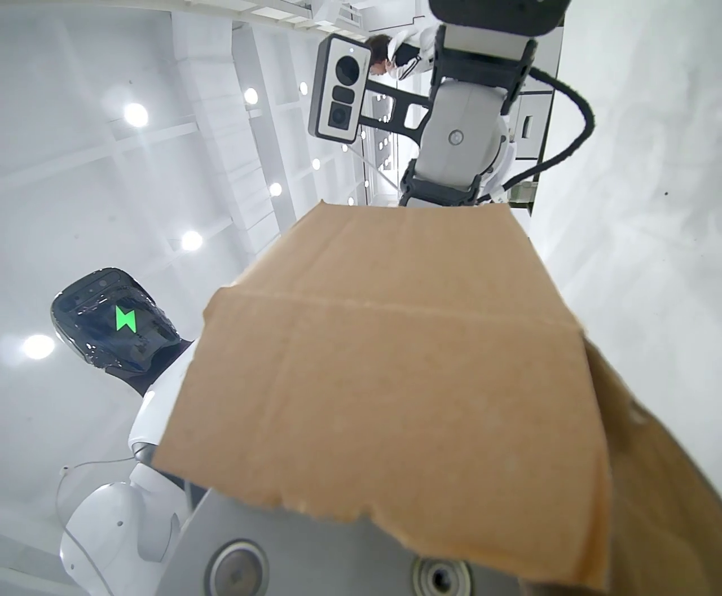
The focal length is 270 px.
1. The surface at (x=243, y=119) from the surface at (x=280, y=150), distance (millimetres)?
722 mm.
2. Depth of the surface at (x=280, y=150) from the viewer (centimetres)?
475 cm.
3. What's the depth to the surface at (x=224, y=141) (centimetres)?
417 cm.
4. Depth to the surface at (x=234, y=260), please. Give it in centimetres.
485 cm.
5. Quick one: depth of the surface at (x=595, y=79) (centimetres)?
29 cm.
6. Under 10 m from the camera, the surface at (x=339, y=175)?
Yes.
